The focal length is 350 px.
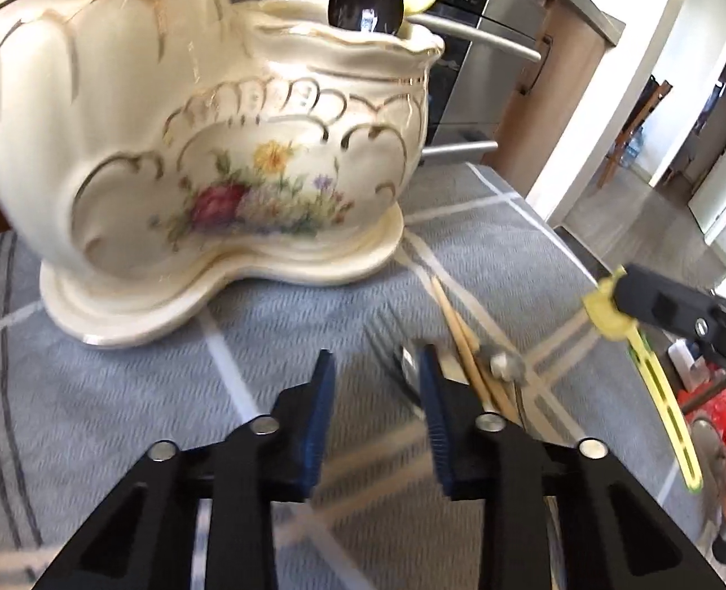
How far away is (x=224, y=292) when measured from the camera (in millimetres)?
152

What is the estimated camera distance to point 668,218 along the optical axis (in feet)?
6.444

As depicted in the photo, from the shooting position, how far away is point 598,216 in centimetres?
147.5

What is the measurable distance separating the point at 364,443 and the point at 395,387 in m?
0.029

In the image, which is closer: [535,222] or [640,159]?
[535,222]

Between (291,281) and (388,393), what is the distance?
6.4 cm

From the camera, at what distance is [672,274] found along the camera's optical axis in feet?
4.547

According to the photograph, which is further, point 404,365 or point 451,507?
point 404,365

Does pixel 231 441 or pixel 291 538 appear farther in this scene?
pixel 291 538

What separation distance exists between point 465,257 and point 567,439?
12.3cm

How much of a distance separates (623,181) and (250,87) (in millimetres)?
3000

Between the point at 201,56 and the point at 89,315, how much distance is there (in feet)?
0.338

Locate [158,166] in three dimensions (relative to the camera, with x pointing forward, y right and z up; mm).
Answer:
(72, -52, 31)

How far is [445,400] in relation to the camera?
89 mm

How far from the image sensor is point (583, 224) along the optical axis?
53.56 inches

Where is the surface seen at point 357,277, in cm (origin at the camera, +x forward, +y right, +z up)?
(15.7, -0.2, 0.8)

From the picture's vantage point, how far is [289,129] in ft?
0.296

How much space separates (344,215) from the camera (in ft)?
0.399

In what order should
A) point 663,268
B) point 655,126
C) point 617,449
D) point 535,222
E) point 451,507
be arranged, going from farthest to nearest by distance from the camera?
point 655,126
point 663,268
point 535,222
point 617,449
point 451,507

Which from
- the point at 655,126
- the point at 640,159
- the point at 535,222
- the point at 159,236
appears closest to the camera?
the point at 159,236

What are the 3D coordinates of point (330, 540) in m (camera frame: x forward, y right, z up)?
(0.102, -0.012, -0.088)

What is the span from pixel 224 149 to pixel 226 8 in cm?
4.3

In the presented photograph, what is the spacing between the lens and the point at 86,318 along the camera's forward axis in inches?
4.09
